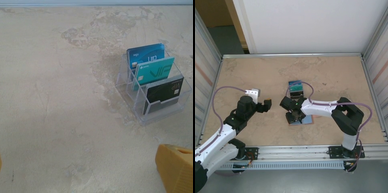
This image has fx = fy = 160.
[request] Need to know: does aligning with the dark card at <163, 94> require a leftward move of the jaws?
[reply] No.
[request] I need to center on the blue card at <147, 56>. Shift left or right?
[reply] Right.
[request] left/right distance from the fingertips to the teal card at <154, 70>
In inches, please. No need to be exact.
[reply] Right by 6 in.
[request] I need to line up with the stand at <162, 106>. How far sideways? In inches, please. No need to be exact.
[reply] Right by 6 in.
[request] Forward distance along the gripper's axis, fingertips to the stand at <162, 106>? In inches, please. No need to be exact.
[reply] 7 in.
